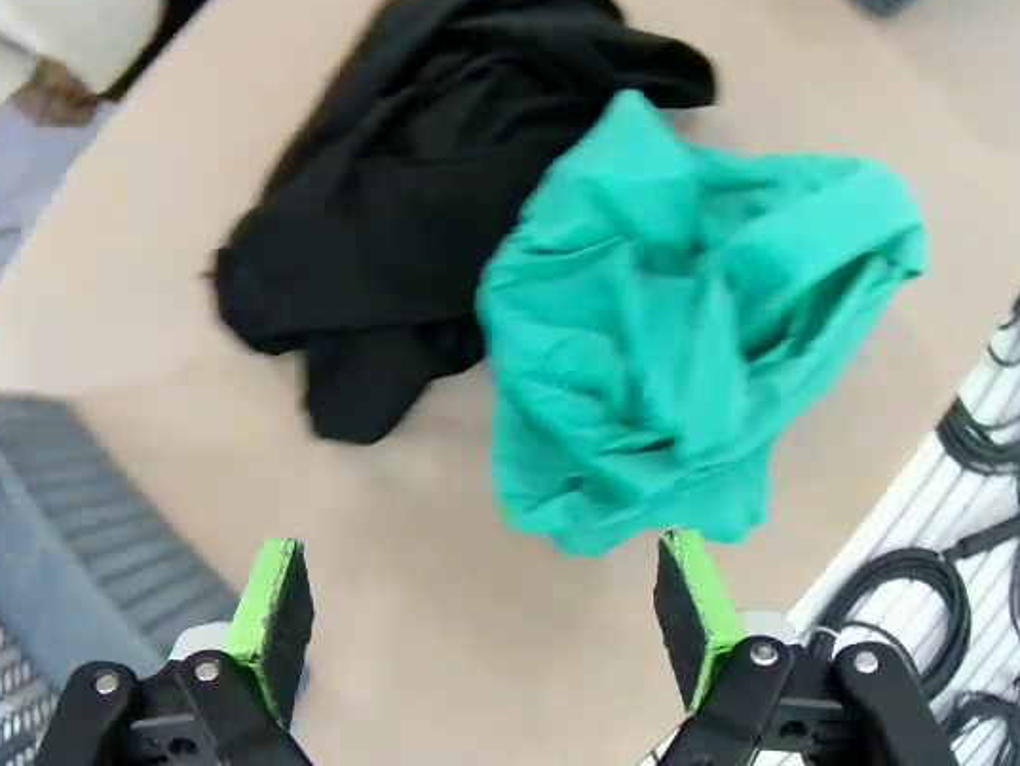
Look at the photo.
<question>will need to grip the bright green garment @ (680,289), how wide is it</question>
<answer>6.0 in wide.</answer>
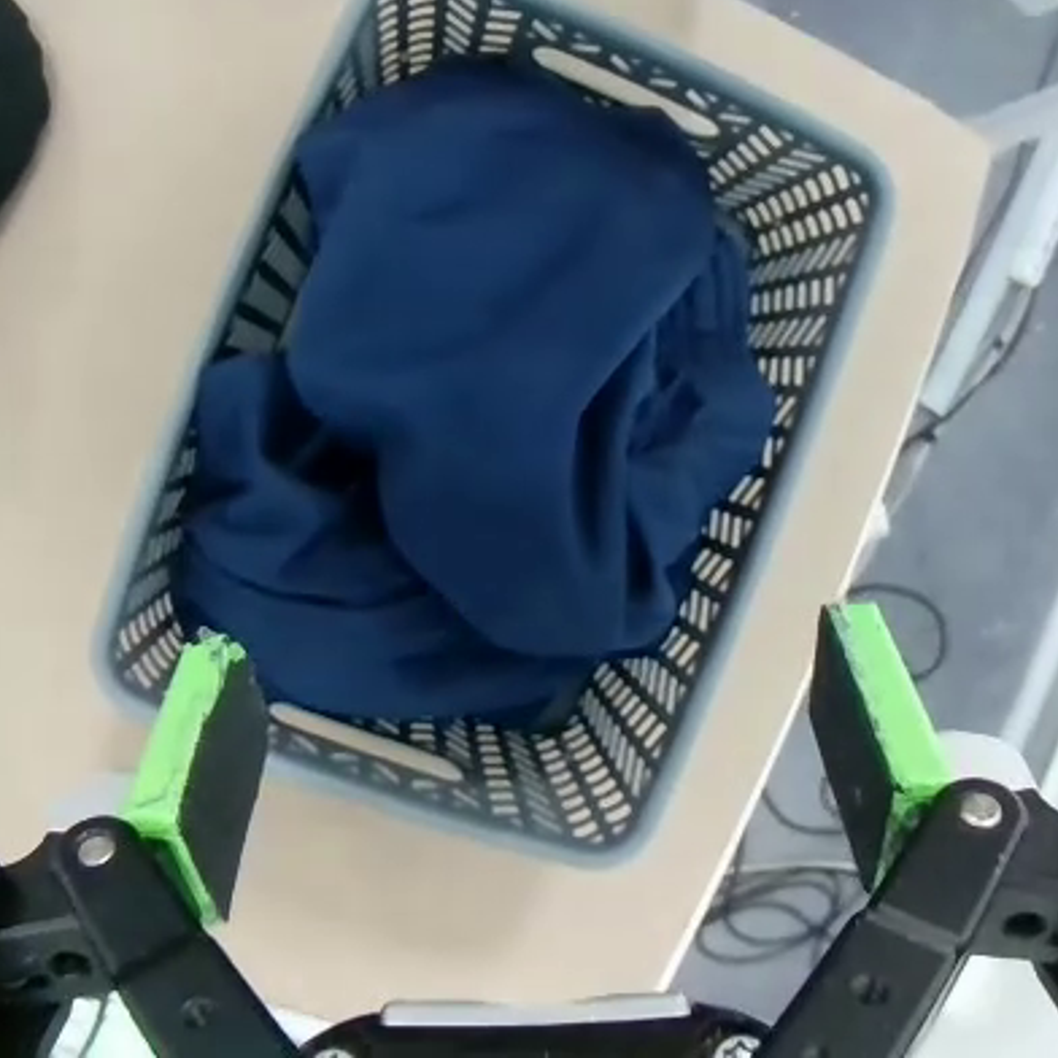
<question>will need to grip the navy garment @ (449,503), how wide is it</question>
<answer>5.9 in wide.</answer>
